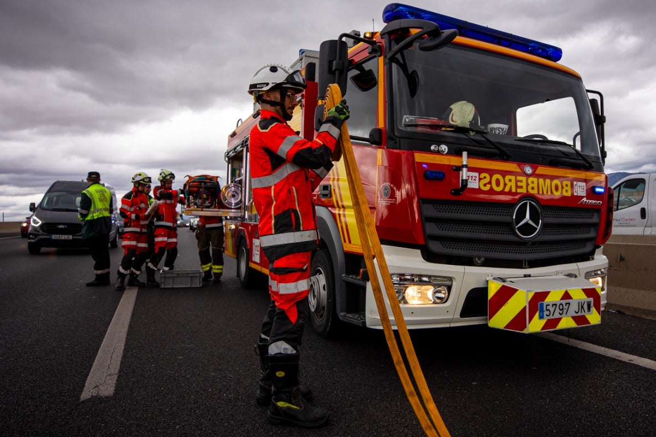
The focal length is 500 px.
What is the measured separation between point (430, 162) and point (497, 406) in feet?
5.08

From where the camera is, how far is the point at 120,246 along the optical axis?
18.0 metres

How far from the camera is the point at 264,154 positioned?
114 inches

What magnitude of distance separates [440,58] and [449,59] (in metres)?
0.08

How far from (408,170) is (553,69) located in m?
1.97

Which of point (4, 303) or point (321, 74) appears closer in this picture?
point (321, 74)

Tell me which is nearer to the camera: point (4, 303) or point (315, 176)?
point (315, 176)

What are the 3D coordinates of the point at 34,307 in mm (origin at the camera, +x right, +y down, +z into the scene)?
(-3442, 1043, 5975)

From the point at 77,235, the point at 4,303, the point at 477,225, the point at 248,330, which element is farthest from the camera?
the point at 77,235

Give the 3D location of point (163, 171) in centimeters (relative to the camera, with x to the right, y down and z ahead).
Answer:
(-265, -75, 816)

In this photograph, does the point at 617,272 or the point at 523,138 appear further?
the point at 617,272

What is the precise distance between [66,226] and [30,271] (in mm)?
3890

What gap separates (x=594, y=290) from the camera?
11.2 ft

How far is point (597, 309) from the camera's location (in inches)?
136

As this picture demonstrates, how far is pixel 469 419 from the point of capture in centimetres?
271

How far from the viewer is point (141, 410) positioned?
289 cm

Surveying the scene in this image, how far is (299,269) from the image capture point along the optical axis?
2.79 metres

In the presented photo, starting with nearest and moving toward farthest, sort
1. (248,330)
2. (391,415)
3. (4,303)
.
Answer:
(391,415) → (248,330) → (4,303)

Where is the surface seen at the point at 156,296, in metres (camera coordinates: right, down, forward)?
(-2.37, 1.08, 6.96)

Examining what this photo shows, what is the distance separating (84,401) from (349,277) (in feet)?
6.08

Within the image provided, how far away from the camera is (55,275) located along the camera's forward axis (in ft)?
29.1

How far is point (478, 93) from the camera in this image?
12.5ft

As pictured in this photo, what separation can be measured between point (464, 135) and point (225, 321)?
321cm
